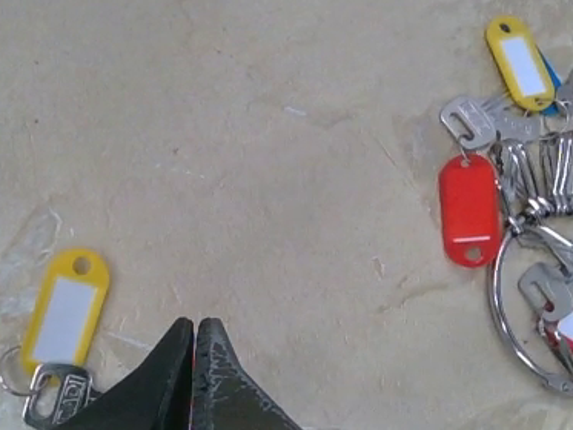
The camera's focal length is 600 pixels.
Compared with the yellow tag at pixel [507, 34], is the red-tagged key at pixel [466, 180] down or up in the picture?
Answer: down
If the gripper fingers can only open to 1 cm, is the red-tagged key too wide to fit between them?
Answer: yep
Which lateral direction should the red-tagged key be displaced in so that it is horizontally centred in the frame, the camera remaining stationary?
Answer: left
